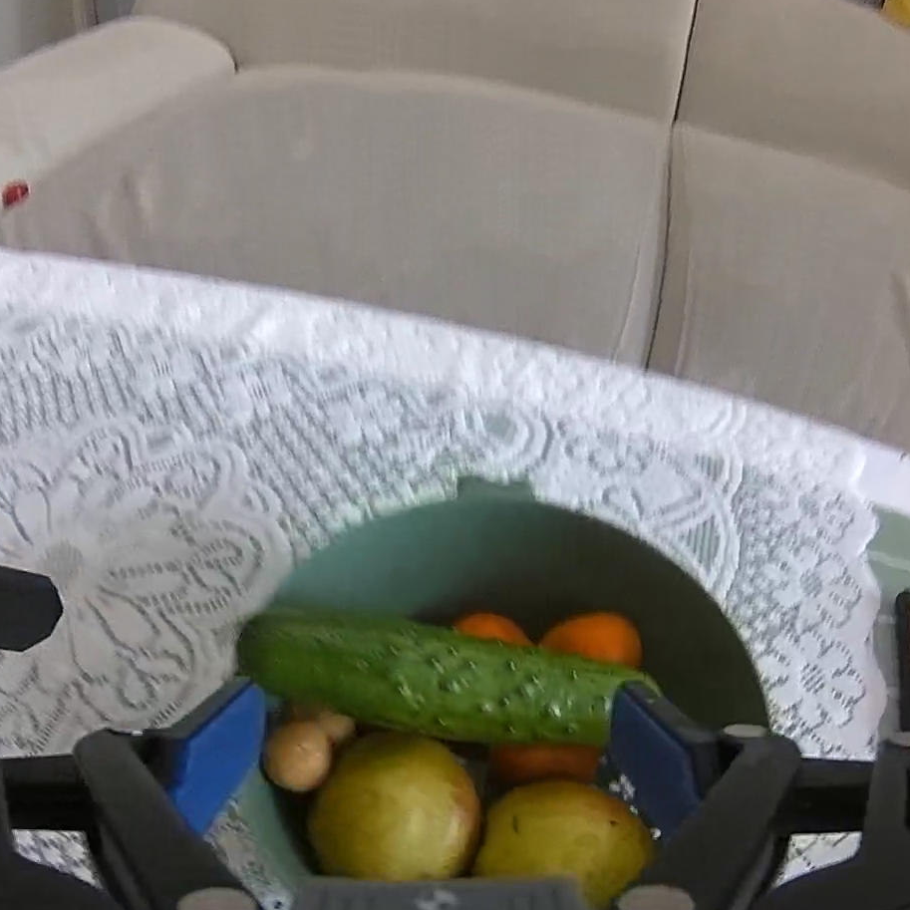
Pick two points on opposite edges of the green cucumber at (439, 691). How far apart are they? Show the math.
Physical span ~ 3.8 cm
Edge pixels: (431, 735), (452, 629)
Span in pixels = sqrt((452 - 431)**2 + (735 - 629)**2) = 108 px
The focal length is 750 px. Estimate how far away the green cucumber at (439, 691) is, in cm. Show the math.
Distance = focal length * physical span / span in pixels = 750 * 3.8 / 108 = 26.4 cm
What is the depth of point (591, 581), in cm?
31.7
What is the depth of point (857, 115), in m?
0.873
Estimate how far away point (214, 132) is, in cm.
80.3
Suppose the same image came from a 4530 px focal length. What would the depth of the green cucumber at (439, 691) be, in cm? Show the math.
Distance = focal length * physical span / span in pixels = 4530 * 3.8 / 108 = 159.4 cm
